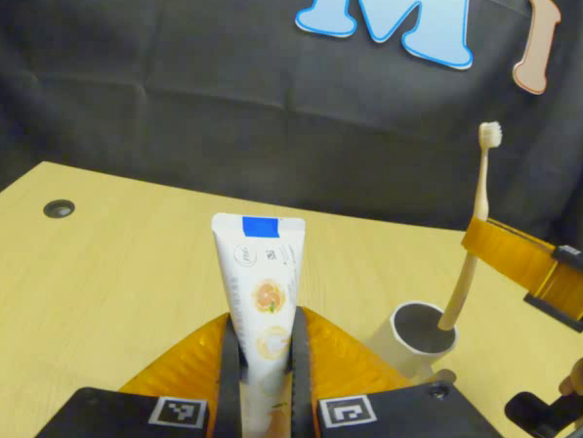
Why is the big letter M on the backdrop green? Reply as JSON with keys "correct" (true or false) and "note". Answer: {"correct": false, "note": "The letter M is blue, not green."}
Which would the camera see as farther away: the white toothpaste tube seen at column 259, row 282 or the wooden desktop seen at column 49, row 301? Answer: The wooden desktop.
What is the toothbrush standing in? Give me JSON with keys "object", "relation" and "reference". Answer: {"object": "toothbrush", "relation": "in", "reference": "white cup"}
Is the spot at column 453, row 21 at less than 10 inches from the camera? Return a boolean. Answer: False
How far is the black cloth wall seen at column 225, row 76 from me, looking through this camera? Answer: 24.2 inches.
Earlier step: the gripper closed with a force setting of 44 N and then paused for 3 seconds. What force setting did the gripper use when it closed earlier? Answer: 44 N
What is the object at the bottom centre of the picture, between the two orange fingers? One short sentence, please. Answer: It is a white tube that looks like toothpaste.
